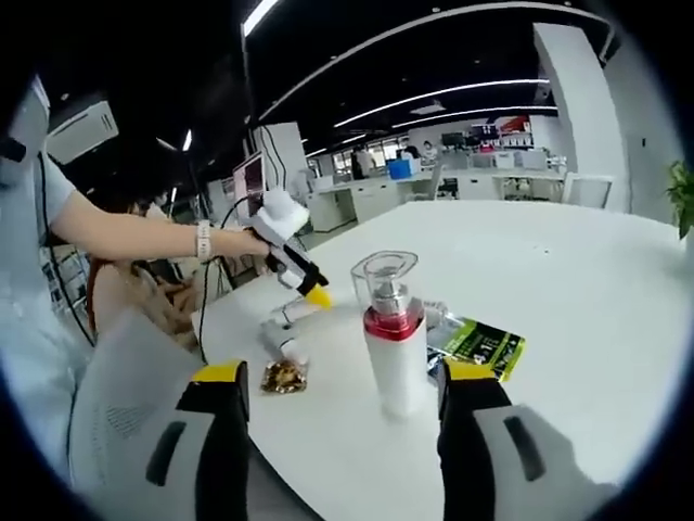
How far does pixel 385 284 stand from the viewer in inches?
5.55

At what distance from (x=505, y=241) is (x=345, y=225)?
136.67 inches

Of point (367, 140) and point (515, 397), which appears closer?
point (515, 397)

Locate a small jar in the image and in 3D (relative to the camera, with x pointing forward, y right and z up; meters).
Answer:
[284,376], at (0.272, -0.080, -0.155)

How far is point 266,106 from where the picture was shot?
3336 mm

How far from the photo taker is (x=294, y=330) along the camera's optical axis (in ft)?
1.22

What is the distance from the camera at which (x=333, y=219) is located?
3.84m

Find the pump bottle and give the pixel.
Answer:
(393, 347)

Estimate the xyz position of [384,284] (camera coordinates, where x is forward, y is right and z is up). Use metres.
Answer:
(0.141, 0.025, -0.015)

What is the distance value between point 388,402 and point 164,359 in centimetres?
33.8

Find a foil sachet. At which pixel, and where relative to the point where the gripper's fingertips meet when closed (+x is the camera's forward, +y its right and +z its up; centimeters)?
(477, 341), offset (11.2, 15.6, -4.6)

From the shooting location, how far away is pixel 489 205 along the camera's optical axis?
0.79m

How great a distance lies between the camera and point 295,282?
0.34 metres

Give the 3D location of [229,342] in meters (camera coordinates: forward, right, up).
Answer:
(0.376, -0.218, -0.155)

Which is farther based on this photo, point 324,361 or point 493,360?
point 324,361

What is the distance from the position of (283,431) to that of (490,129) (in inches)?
203.04

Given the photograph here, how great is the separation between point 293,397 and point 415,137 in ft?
18.79

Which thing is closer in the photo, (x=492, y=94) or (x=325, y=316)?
(x=325, y=316)

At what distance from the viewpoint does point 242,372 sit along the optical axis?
0.298 ft

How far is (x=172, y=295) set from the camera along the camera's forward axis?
4.580 feet
